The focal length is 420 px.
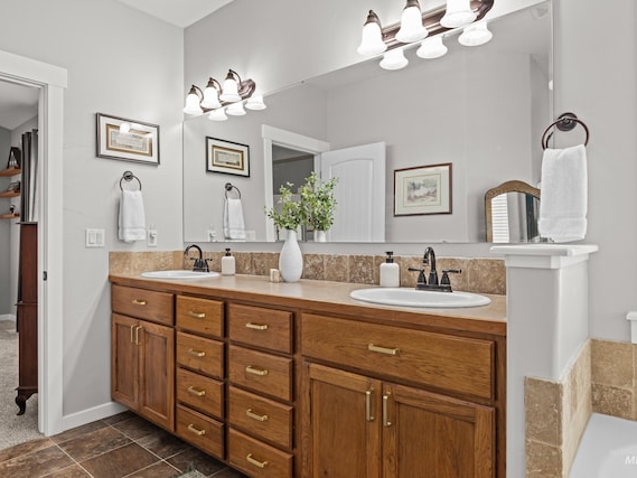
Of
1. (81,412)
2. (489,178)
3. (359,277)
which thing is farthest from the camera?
(81,412)

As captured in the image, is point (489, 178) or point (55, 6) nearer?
point (489, 178)

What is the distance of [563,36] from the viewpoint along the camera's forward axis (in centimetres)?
155

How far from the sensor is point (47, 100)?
95.5 inches

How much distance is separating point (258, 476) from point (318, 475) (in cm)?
36

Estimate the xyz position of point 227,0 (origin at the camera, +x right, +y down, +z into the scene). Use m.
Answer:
(-0.61, -1.60, 2.82)

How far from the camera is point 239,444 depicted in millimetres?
1870

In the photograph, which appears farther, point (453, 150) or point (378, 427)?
point (453, 150)

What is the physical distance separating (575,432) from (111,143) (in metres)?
2.80

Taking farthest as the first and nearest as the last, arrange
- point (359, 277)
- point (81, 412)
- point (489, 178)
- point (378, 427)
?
point (81, 412), point (359, 277), point (489, 178), point (378, 427)

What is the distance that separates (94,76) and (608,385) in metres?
3.08

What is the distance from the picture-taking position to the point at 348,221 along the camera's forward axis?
2.22m

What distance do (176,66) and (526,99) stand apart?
2470 mm

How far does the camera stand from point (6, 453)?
7.13ft

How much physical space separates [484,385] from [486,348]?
0.10 m

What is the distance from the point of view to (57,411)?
8.01ft

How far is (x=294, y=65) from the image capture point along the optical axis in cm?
248

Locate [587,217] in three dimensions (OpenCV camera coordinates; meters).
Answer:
(0.94, -0.07, 1.49)

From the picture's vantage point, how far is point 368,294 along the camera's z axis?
1.70m

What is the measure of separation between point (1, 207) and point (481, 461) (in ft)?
21.9

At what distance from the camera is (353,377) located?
4.81 feet

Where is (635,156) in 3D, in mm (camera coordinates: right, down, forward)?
(1036, -271, 1405)

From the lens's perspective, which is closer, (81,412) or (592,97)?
(592,97)
